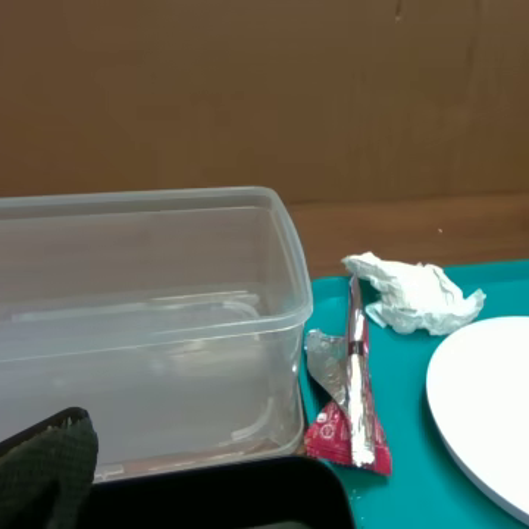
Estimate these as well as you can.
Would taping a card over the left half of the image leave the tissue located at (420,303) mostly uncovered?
yes
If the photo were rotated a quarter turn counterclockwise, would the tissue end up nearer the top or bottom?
top
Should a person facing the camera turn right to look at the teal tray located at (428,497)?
no
